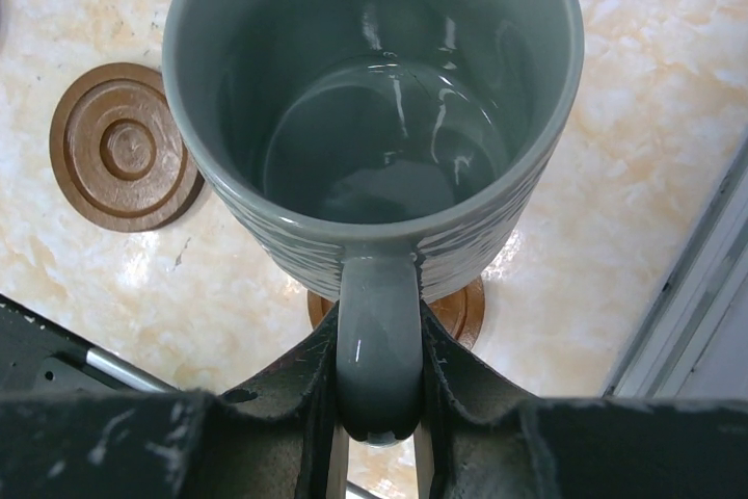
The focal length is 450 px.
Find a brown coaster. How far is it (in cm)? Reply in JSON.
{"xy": [124, 166], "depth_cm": 29.6}
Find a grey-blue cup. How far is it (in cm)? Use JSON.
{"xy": [371, 113], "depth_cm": 15.8}
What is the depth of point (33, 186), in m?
0.32
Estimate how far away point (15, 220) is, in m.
0.32
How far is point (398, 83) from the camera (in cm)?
15.5
